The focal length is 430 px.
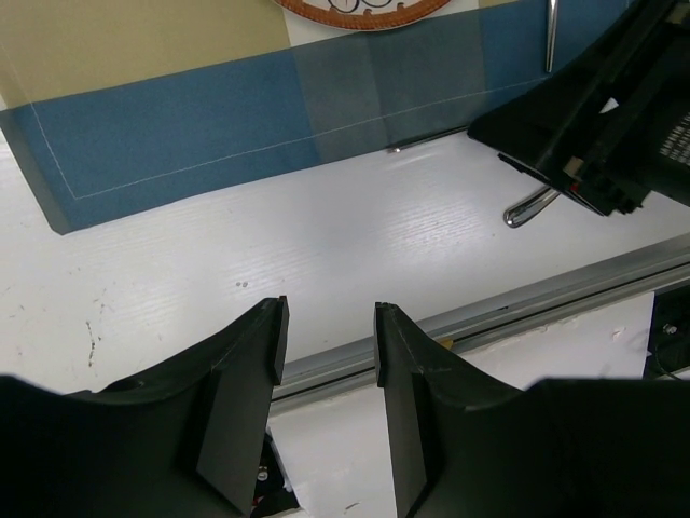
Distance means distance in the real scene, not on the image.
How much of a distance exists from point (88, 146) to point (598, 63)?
307 millimetres

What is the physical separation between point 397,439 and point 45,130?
288 millimetres

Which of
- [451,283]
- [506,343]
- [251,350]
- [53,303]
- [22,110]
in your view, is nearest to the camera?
[251,350]

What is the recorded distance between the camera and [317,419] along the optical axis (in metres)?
0.390

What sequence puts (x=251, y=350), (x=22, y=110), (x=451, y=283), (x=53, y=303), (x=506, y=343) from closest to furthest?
(x=251, y=350), (x=22, y=110), (x=53, y=303), (x=451, y=283), (x=506, y=343)

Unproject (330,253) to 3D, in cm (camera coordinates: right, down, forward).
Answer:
(-1.2, -0.8, 34.0)

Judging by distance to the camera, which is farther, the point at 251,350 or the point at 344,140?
the point at 344,140

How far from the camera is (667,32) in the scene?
0.673 feet

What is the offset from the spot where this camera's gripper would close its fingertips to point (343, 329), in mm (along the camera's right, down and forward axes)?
(5, 41, 219)

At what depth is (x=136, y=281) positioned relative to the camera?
0.312 metres

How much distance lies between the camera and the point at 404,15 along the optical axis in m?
0.266

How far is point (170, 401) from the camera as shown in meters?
0.062

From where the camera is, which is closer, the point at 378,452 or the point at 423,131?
the point at 423,131

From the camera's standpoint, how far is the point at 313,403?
383mm

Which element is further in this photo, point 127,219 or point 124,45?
point 127,219

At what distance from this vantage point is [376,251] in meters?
0.349

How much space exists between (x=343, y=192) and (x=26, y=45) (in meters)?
0.215

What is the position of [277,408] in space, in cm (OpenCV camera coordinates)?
(-6.0, 12.9, 37.6)

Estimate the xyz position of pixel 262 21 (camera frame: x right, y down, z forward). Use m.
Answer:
(-0.053, -0.155, 0.270)

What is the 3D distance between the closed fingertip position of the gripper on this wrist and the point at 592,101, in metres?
0.183

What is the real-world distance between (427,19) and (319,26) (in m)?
0.076

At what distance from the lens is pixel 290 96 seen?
289 mm

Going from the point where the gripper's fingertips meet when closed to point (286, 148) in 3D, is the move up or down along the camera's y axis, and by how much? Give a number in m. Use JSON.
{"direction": "up", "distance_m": 0.098}

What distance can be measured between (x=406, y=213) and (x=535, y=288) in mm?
158

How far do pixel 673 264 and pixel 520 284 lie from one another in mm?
179

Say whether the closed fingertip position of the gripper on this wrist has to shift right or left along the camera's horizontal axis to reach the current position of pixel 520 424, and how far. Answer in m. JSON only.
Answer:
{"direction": "right", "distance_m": 0.022}

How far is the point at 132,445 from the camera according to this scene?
5.3 centimetres
